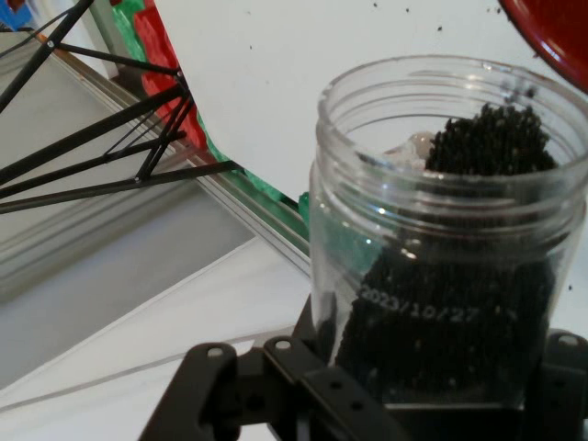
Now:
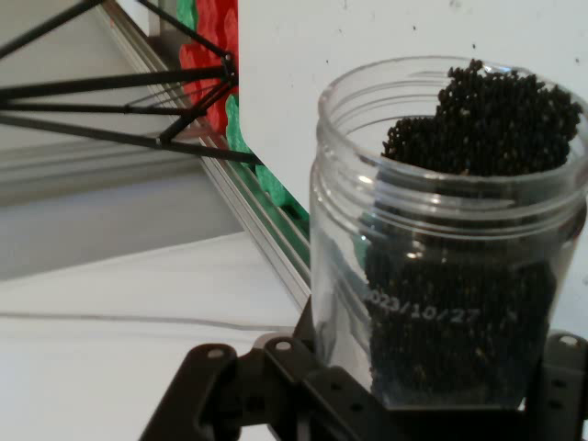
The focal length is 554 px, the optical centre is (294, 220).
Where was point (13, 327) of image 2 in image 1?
[63, 404]
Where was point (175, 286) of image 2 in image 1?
[204, 312]
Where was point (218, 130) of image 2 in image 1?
[201, 145]
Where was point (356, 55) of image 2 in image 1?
[273, 32]
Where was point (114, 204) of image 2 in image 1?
[126, 252]
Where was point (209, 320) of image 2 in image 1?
[245, 336]
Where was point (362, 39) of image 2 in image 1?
[272, 13]
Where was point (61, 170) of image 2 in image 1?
[67, 237]
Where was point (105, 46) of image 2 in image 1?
[80, 101]
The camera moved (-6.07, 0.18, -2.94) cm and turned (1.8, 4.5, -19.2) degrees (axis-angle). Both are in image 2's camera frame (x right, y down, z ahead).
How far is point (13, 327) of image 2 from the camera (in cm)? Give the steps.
In image 1: (63, 404)
Lens distortion: small
Without the rotation = (63, 404) rotated by (-1.8, -4.5, 19.2) degrees = (-46, 333)
Parallax in x = -46 - 13 = -59 px
Pixels from centre = -46 - 294 = -340 px
Depth = (focal length × move right - pixels from centre × move ahead) / parallax = (554 × (-6.07) - (-340) × (-2.94)) / (-59) = (-3362.78 - 999.6) / (-59) = -4362.38 / (-59) = 73.9 cm
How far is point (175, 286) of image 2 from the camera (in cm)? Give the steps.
In image 1: (204, 312)
Lens distortion: small
Without the rotation = (204, 312) rotated by (-1.8, -4.5, 19.2) degrees = (130, 289)
Parallax in x = 130 - 175 = -45 px
Pixels from centre = 130 - 294 = -164 px
Depth = (focal length × move right - pixels from centre × move ahead) / parallax = (554 × (-6.07) - (-164) × (-2.94)) / (-45) = (-3362.78 - 482.16) / (-45) = -3844.94 / (-45) = 85.4 cm
